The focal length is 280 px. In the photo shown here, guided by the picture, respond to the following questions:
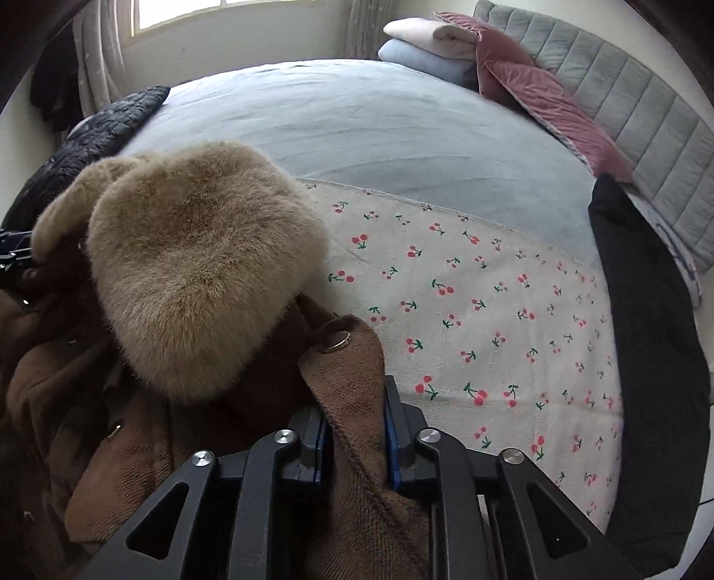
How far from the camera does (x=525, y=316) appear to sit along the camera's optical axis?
192 mm

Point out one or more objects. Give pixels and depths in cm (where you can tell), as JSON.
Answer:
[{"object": "dark garment", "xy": [646, 357]}, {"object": "coat", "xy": [133, 446]}, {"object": "metal snap", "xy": [337, 341], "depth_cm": 12.1}, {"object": "cherry-print sheet", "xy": [469, 321], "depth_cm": 18.9}, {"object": "grey headboard", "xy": [646, 133]}]

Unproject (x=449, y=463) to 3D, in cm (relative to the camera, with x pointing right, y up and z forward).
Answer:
(2.6, -4.3, 6.4)

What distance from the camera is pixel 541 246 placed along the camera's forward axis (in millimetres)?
248

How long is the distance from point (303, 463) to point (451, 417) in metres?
0.109

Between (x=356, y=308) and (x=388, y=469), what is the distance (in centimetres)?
11.8

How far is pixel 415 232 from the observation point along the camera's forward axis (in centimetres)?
23.4

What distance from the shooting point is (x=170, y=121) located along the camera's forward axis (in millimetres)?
343

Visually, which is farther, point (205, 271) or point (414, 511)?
point (205, 271)

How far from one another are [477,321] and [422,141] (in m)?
0.301

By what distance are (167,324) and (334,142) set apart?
1.045 ft

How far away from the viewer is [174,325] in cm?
8.7

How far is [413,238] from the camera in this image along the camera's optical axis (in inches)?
9.01

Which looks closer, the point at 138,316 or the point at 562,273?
the point at 138,316

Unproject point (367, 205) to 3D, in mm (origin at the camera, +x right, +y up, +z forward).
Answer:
(10, 97, 246)

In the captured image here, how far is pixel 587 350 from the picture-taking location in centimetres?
18.3

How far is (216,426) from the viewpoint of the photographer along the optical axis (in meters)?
0.112
